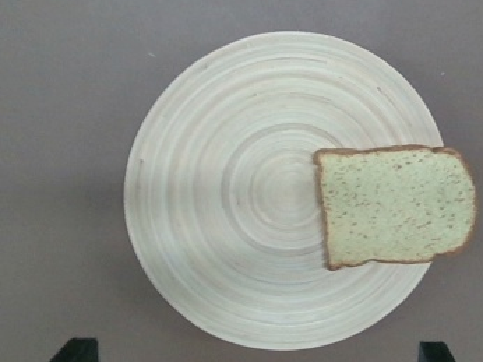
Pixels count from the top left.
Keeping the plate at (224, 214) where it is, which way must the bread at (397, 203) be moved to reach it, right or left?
left

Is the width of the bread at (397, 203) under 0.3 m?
yes

